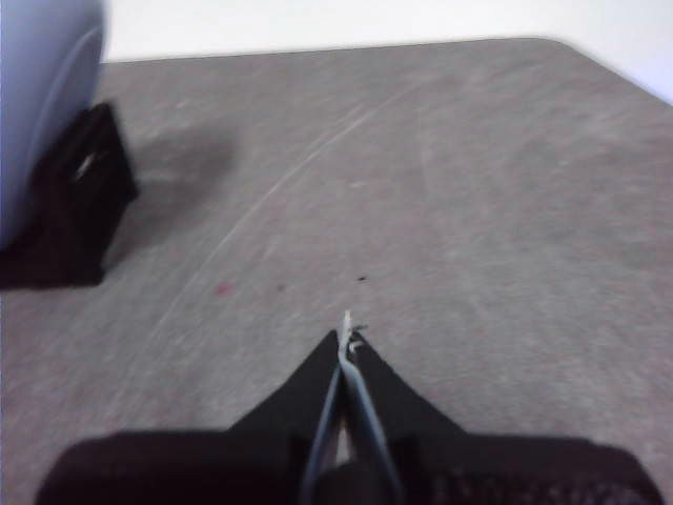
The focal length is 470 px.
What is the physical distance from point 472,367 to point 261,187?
0.232m

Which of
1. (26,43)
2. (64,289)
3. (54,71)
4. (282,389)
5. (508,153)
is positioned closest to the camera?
(282,389)

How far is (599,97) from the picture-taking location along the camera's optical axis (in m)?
0.535

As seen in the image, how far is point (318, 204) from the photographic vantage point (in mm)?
374

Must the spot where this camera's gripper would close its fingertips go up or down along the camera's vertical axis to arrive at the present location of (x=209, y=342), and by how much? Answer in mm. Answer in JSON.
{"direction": "down", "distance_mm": 25}

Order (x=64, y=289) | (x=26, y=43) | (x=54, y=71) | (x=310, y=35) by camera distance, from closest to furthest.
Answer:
(x=26, y=43) → (x=54, y=71) → (x=64, y=289) → (x=310, y=35)

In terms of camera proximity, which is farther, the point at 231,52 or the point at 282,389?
the point at 231,52

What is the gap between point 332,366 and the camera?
10.6 centimetres

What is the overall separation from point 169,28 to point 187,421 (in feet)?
2.056

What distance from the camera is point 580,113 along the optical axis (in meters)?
0.501

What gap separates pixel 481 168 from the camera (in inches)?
16.26

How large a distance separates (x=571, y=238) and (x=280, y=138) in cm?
28.2

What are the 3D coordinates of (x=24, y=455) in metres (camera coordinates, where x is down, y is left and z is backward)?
(0.093, 0.146, -0.215)

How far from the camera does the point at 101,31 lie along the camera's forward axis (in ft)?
1.018

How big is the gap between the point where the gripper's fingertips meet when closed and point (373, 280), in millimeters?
170

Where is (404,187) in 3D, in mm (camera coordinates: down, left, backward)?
(-52, -49, -392)

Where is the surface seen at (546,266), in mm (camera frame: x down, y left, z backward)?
(10, -131, -310)

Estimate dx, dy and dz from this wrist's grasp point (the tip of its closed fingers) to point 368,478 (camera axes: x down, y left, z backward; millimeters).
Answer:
(16, -5, 45)

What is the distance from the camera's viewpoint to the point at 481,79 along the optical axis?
0.592 meters

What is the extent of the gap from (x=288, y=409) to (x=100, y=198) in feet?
0.974

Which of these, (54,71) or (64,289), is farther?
(64,289)

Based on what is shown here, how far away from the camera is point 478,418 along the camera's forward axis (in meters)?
0.226

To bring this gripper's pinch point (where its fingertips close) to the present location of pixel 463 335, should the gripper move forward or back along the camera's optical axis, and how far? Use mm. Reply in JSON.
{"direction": "forward", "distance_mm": 132}

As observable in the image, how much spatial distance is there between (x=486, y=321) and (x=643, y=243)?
14.2cm

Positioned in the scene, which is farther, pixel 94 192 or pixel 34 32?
pixel 94 192

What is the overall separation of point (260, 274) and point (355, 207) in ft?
0.329

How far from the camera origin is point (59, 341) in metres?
0.268
